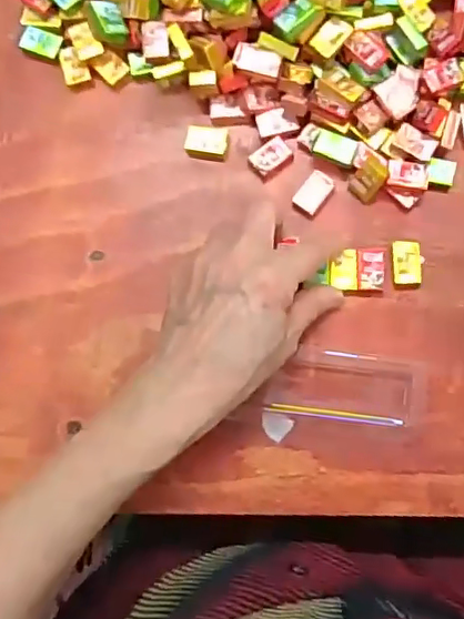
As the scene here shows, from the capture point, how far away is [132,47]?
1.306 feet

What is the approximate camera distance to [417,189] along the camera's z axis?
1.209 feet

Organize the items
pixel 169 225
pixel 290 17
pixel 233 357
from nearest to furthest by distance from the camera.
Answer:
pixel 233 357 < pixel 290 17 < pixel 169 225

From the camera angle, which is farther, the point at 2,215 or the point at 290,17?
the point at 2,215

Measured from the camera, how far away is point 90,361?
1.279 feet

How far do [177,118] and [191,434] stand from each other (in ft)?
0.666

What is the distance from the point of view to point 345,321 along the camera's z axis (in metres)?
0.378

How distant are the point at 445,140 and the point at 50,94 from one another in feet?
0.843

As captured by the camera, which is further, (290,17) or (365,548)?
(365,548)

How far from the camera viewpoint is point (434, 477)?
1.192ft

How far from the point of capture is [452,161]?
0.370 metres

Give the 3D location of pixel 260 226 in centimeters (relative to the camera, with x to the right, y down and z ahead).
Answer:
(1.6, -4.6, 34.1)

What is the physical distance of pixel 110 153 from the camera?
0.409 metres

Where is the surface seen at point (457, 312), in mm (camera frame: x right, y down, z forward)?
(137, 2, 370)

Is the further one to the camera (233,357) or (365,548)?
(365,548)

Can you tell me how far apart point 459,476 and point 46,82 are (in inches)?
14.03

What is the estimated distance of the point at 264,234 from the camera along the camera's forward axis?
0.341 meters

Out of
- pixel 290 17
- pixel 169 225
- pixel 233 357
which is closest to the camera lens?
pixel 233 357

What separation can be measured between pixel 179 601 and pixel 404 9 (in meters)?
0.389

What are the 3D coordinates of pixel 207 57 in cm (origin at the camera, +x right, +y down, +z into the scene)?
(-1.5, -15.6, 37.8)

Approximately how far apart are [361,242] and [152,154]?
0.145 metres

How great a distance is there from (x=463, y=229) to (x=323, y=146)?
10.2 centimetres

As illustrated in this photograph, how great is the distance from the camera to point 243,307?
12.70 inches
